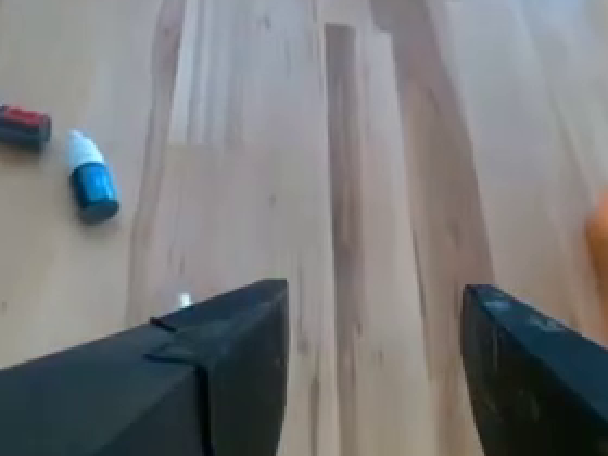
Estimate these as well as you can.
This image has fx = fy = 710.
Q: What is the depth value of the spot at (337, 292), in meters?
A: 0.345 meters
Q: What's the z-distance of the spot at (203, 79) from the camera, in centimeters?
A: 39.8 centimeters
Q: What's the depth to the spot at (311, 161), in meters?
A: 0.384 meters
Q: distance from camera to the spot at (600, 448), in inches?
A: 2.6 inches
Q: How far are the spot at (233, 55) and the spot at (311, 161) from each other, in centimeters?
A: 8.6 centimeters
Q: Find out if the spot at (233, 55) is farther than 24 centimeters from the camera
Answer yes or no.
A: yes
